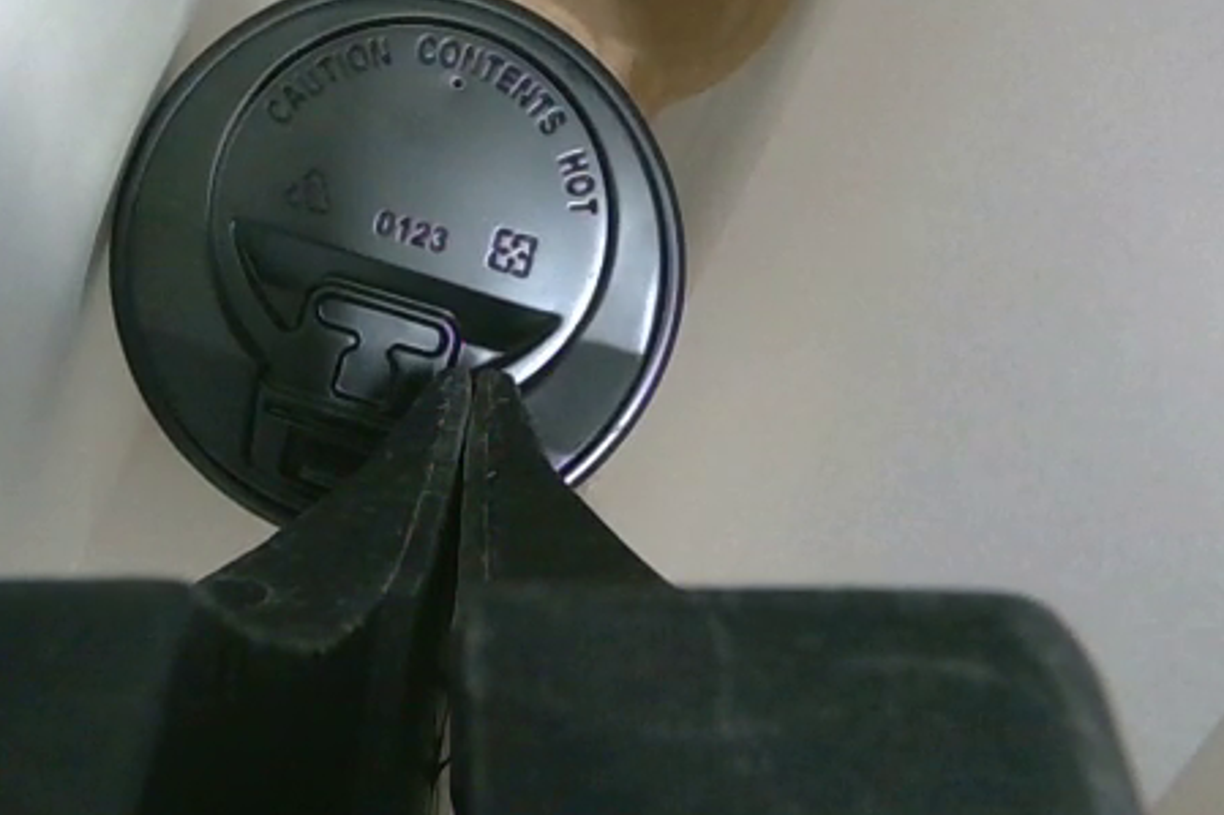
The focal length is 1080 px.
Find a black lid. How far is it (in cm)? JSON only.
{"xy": [393, 186], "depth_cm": 14.9}
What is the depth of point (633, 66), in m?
0.225
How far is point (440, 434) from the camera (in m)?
0.116
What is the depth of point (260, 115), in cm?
15.0
